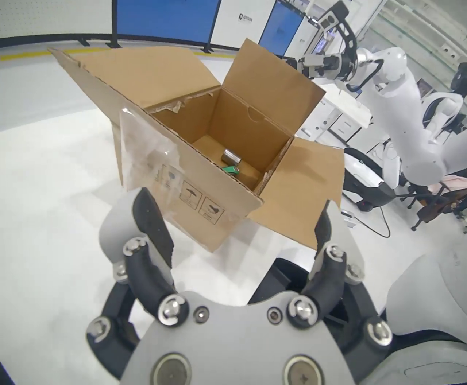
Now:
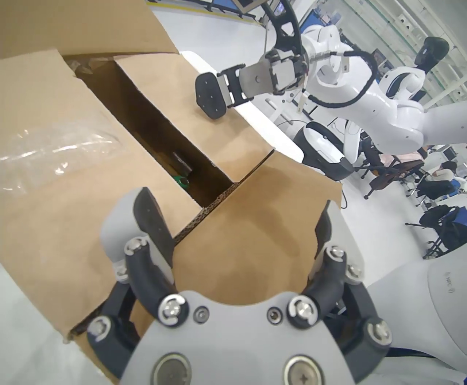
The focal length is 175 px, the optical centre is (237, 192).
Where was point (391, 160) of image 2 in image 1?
[439, 188]
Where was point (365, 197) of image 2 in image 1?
[413, 229]
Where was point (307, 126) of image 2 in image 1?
[343, 151]
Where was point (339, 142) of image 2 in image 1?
[378, 167]
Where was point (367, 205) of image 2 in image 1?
[415, 237]
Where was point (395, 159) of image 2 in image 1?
[443, 187]
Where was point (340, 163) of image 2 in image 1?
[379, 187]
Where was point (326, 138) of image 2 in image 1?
[363, 162]
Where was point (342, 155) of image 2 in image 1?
[381, 179]
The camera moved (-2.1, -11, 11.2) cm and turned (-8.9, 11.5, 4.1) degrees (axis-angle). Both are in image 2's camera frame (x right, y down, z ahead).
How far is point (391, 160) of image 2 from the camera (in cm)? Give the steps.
Same point in image 1: (439, 188)
Lens distortion: too large to triangulate
Depth ~ 210.3 cm
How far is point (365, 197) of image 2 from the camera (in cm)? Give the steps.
Same point in image 1: (413, 229)
Lens distortion: too large to triangulate
Depth ~ 238.1 cm
